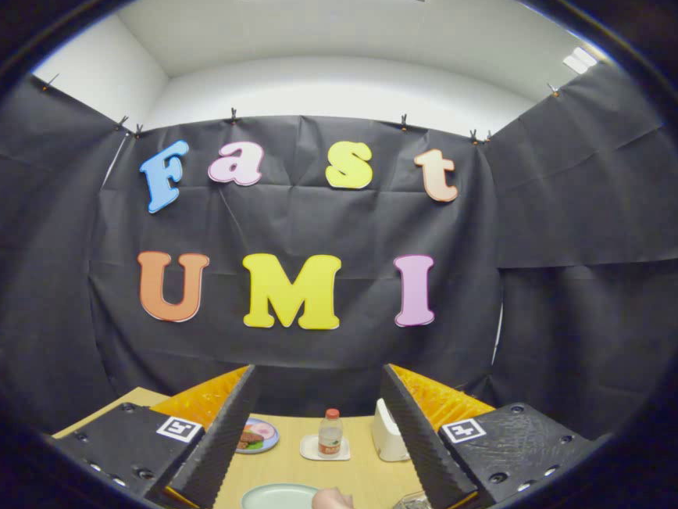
**What's the depth to the white container seen at (387, 432) (m)?**
0.460 metres

